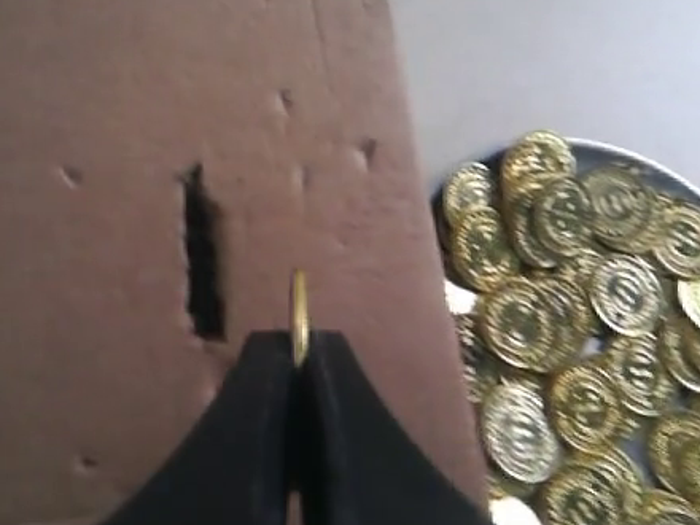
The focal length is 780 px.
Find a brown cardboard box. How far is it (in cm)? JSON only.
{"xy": [137, 112], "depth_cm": 20.5}
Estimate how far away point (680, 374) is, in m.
0.331
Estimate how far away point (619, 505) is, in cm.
30.3
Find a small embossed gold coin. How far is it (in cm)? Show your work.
Location: (626, 285)
Endpoints: (626, 256), (626, 334)
Apparent span = 334 - 256 = 78 px
True span ~ 3.4 cm
Depth = focal length * true span / apparent span = 780 * 3.4 / 78 = 34.0 cm
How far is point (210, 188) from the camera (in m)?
0.203
